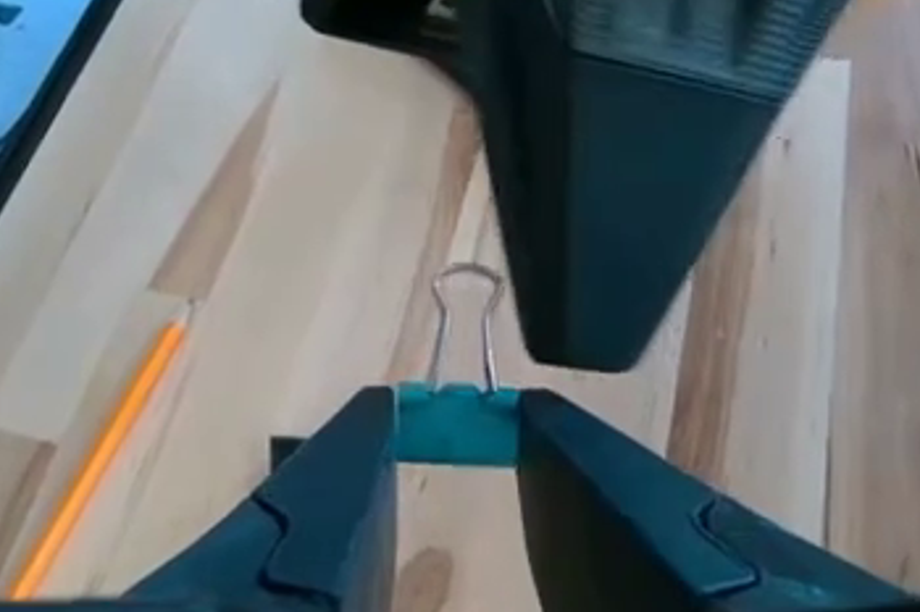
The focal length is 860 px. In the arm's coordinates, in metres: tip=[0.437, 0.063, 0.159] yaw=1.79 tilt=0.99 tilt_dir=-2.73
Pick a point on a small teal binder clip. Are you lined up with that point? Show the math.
Small teal binder clip: pixel (453, 426)
Spot straight below the gripper: (468, 421)
Error right in the image ≈ -0.001 m
Error up in the image ≈ -0.002 m
Image right, in the arm's axes = (cos(yaw), sin(yaw)) = (cos(1.79), sin(1.79)) = (-0.217, 0.976)
Image up, in the arm's axes = (-sin(yaw), cos(yaw)) = (-0.976, -0.217)
Move = error right × image right + error up × image up = -0.001 × (-0.217, 0.976) + (-0.002) × (-0.976, -0.217) = (0.002, -0.001) m
Target = tip + move = (0.437, 0.063) + (0.002, -0.001) = (0.439, 0.062) m
Length of the move = √(0.002² + (-0.001)²) = 0.002 m
Lined up (within 0.02 m)? 0.002 < 0.02, so yes
